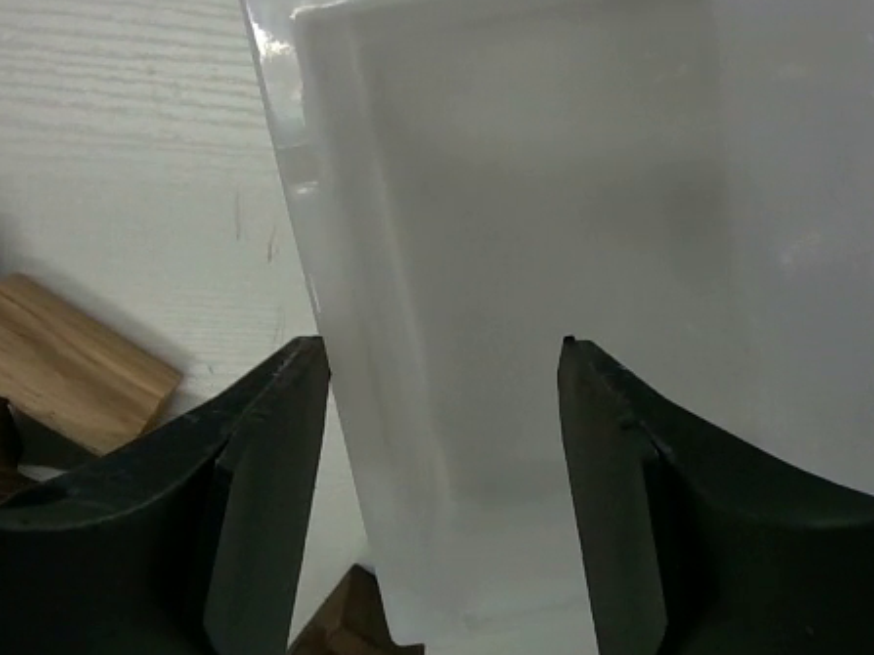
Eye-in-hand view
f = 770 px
### Which thirds line would the translucent white tray near (612, 124) have to cross the centre of the frame to reach: right or left?
left

### Is nudging the brown wooden block near (26, 347) to the right in the camera frame the way to close the gap between it and the gripper?
yes

